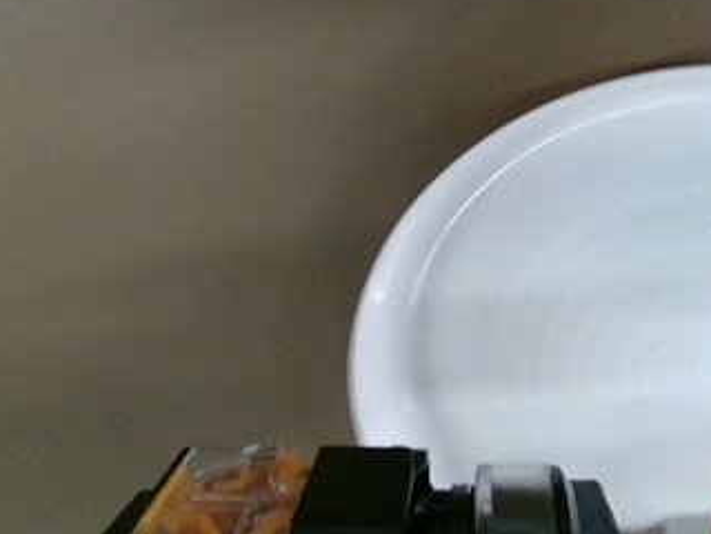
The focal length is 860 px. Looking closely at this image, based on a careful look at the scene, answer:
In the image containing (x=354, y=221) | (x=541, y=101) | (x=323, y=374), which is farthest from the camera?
(x=323, y=374)

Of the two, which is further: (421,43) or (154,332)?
(154,332)

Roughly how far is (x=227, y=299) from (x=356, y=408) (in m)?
0.051

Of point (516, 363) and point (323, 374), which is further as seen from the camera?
point (323, 374)

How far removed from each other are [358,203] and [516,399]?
2.80 inches

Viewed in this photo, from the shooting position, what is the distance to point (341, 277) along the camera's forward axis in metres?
0.247

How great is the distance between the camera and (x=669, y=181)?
0.202m

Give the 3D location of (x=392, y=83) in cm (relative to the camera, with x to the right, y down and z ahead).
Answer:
(0.9, -4.7, 21.6)

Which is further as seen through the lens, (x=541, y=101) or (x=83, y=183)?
(x=83, y=183)

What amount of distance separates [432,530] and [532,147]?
0.105 metres

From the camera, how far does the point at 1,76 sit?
0.802 ft

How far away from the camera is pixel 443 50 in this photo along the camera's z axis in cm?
20.9

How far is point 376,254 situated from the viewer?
24.0 cm

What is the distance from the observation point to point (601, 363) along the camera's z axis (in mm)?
232

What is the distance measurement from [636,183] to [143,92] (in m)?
0.132

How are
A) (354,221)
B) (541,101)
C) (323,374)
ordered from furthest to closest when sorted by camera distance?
(323,374) → (354,221) → (541,101)

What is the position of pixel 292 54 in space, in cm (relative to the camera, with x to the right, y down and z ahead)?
(-1.6, -5.5, 22.0)

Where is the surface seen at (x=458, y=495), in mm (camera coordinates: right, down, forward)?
(16, 36, 137)

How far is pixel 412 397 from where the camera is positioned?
248mm

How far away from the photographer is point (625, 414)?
238 millimetres

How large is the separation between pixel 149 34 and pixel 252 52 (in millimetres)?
28

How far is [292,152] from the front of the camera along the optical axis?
0.762 feet

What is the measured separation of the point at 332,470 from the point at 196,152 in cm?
12.5
